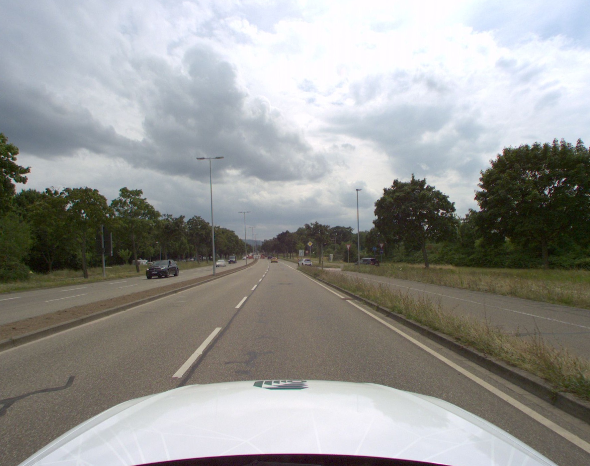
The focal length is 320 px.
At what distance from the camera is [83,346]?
5.48 meters

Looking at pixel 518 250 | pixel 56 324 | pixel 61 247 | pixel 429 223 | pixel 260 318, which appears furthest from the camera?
pixel 518 250

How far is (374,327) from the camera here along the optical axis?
7033mm

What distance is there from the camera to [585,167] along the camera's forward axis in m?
28.3

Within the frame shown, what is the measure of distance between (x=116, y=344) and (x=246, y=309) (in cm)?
440

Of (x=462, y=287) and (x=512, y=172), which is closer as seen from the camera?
(x=462, y=287)

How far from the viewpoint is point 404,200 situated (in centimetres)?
4412

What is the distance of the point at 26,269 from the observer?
96.7ft

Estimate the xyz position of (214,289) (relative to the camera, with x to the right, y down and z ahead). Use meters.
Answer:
(-4.19, 2.87, 16.30)

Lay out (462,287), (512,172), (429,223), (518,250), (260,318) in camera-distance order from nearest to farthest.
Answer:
(260,318), (462,287), (512,172), (429,223), (518,250)

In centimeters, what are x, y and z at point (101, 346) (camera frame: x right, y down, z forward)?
(-347, 199, 546)

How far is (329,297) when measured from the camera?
40.8 feet

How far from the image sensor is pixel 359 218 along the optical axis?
1383 inches

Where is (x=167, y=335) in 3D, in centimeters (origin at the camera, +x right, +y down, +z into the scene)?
(-259, 204, 628)

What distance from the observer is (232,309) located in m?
9.55

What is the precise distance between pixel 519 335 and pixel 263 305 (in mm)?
7038

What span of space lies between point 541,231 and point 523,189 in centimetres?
531

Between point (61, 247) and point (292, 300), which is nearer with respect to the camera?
point (292, 300)

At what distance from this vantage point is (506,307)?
828cm

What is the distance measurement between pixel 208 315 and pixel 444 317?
18.7 feet

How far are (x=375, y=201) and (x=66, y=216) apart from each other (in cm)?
3239

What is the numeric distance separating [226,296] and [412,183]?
33.3m

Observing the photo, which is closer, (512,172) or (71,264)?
(512,172)
